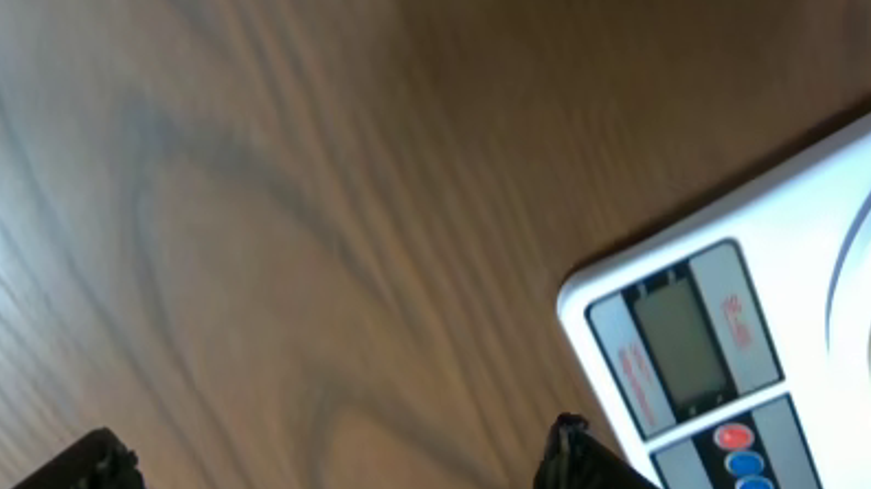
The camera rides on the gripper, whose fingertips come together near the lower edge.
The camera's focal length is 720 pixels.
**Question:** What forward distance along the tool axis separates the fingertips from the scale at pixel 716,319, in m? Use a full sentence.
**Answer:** The forward distance from the fingertips along the approach axis to the scale at pixel 716,319 is 0.136 m.

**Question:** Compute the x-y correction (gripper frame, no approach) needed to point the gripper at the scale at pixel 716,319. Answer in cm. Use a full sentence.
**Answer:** The sideways and vertical offset from the gripper's axis to the scale at pixel 716,319 is 13.1 cm to the right and 6.5 cm down.

